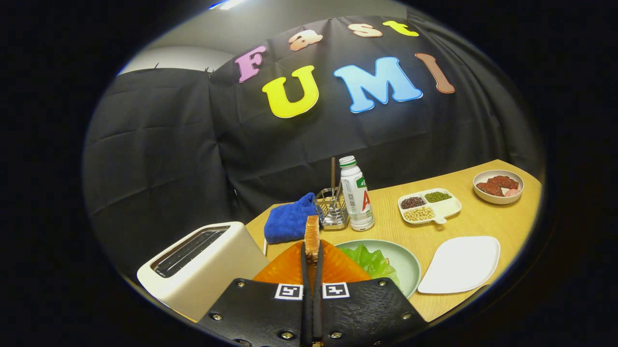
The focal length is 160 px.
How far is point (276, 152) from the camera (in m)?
0.786
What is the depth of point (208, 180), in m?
0.804
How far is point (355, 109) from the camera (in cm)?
60.2
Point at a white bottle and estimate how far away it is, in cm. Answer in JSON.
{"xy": [353, 180], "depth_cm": 33.7}
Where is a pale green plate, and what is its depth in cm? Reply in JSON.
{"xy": [402, 259], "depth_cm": 20.8}
